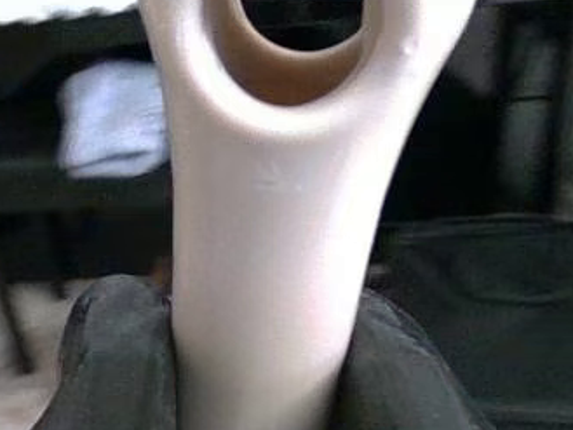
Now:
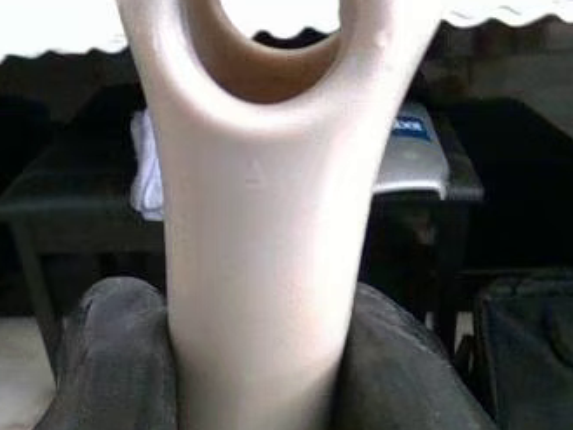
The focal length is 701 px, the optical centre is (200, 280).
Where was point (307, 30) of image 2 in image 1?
out of view
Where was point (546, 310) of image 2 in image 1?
[446, 251]
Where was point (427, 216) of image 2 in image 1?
hidden
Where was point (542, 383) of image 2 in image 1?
[436, 311]
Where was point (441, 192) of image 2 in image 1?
hidden
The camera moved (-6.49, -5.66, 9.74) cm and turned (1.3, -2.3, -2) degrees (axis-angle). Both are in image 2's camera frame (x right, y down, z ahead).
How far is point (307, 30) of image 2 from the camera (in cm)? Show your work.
In image 1: out of view, so can't triangulate
Estimated depth ≈ 93.1 cm
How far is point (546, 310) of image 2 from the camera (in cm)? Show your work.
In image 1: (446, 251)
Lens distortion: small
With the camera's turn undone = (446, 251) rotated by (-1.3, 2.3, 2) degrees = (479, 276)
Parallax in x = 479 − 546 = -67 px
Pixels from centre = 479 − 200 = 279 px
Depth = (focal length × move right − pixels from centre × move ahead) / parallax = (701 × (-6.49) − 279 × 9.74) / (-67) = (-4549.49 − 2717.46) / (-67) = -7266.95 / (-67) = 108.5 cm
